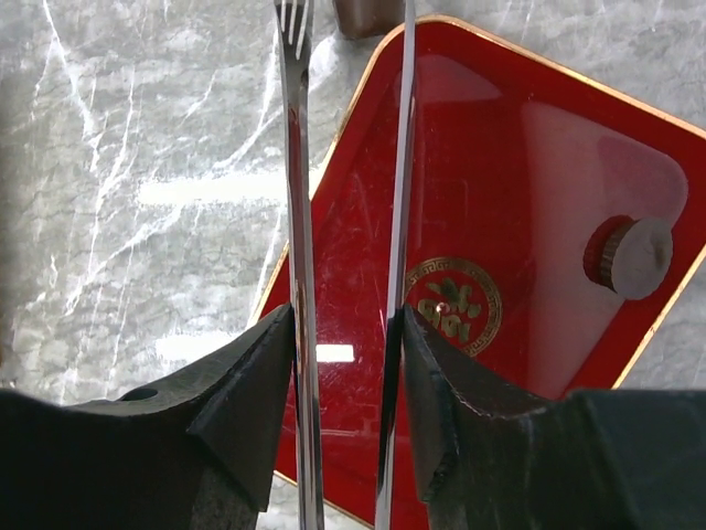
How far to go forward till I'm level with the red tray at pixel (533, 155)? About 0.091 metres along the axis.
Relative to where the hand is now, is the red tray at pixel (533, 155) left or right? Pretty sure it's right.
